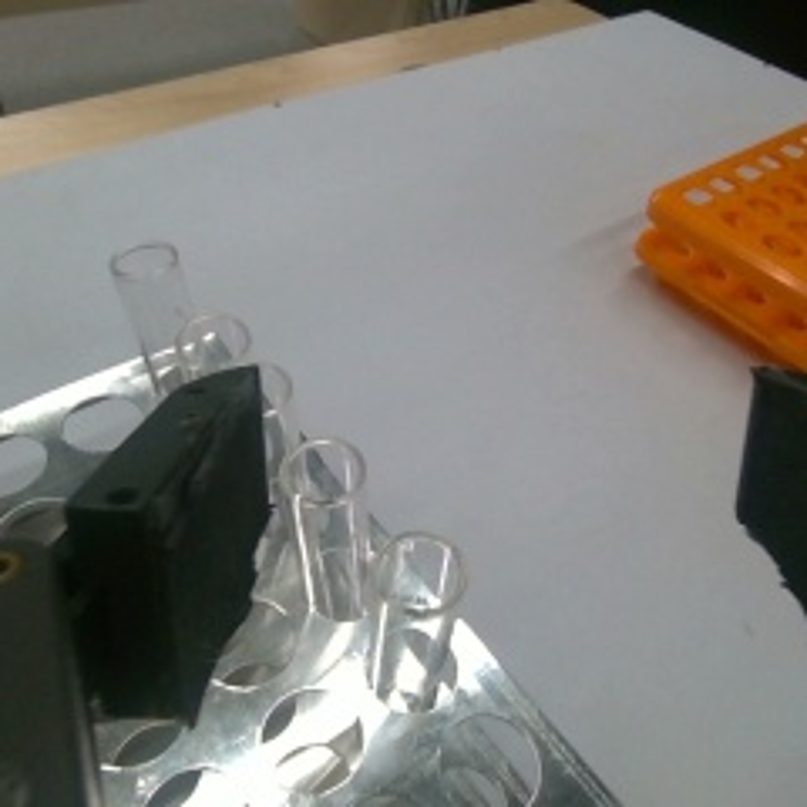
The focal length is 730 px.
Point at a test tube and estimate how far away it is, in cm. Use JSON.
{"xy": [146, 267], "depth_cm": 16.4}
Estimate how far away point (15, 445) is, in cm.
17.4
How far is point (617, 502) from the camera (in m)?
0.274
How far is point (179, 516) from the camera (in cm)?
7.1
